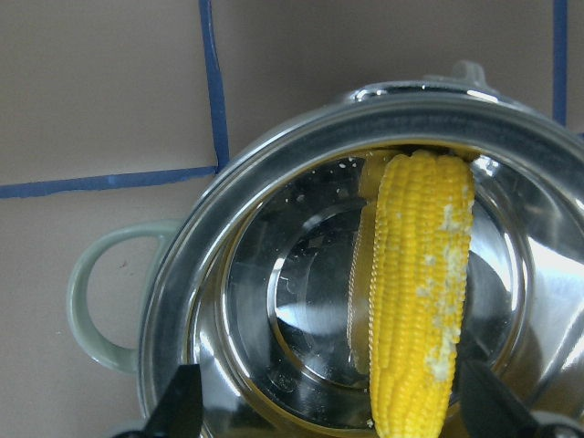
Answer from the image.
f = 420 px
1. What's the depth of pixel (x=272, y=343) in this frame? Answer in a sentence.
Pixel (x=272, y=343) has a depth from the camera of 27.2 cm.
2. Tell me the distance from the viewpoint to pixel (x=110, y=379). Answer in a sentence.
The scene depth at pixel (x=110, y=379) is 33.0 cm.
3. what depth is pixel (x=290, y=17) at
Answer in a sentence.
From where the picture was taken, pixel (x=290, y=17) is about 27.3 cm away.
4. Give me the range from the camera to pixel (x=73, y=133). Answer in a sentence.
The camera's distance to pixel (x=73, y=133) comes out to 28.7 cm.
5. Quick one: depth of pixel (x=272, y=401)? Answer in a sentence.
The scene depth at pixel (x=272, y=401) is 25.3 cm.
